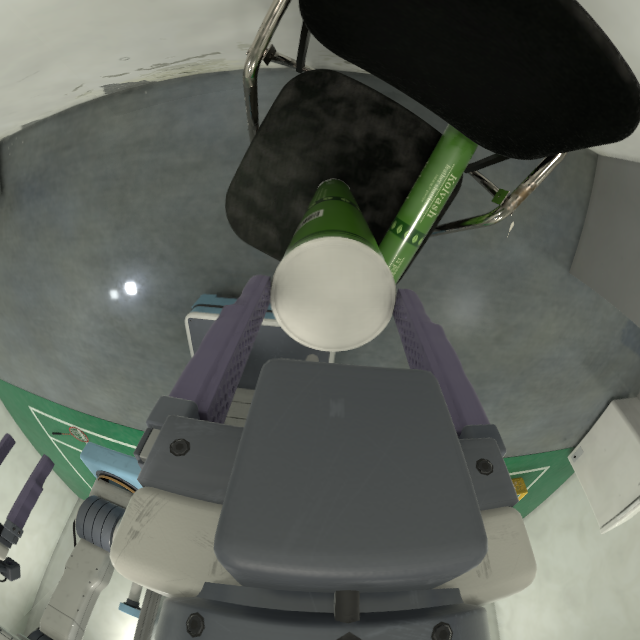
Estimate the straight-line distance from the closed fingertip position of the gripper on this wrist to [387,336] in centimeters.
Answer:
114.3

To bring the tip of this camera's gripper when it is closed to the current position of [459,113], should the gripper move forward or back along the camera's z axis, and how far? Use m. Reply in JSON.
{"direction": "forward", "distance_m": 0.161}

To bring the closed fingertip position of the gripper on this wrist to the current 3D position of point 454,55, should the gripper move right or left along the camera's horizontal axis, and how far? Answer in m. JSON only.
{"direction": "right", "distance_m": 0.144}

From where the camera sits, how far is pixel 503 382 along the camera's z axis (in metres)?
1.395

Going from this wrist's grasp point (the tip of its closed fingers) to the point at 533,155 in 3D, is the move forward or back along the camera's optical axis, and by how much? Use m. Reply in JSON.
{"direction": "forward", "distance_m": 0.144}

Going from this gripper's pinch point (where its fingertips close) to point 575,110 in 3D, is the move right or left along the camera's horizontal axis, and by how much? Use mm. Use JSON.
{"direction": "right", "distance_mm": 263}

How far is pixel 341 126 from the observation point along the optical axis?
490 millimetres

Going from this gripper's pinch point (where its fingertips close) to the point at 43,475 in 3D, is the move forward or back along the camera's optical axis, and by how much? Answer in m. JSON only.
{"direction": "forward", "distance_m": 0.037}

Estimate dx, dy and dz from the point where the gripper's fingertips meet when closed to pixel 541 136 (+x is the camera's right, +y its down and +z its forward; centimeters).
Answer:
(27.7, -22.1, 9.3)

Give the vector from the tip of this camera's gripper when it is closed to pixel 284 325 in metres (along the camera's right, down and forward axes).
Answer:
(-0.028, 0.017, 0.007)

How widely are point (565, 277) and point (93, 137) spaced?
218.3 cm

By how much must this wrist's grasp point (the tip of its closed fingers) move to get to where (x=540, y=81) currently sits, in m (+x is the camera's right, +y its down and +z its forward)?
(0.219, -0.231, 0.011)

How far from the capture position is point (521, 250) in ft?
3.385

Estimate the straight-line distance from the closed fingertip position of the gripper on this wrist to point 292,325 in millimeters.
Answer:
30

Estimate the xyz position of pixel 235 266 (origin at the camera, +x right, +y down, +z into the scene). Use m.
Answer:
(-0.332, -0.210, 1.137)

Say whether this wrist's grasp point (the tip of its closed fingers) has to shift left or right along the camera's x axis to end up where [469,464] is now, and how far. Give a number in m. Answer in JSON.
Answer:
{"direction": "right", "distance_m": 0.026}

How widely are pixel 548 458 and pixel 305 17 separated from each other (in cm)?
296.0

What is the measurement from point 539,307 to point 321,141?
4.110 feet

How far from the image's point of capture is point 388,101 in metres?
0.458

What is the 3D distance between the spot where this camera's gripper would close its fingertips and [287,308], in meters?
0.027
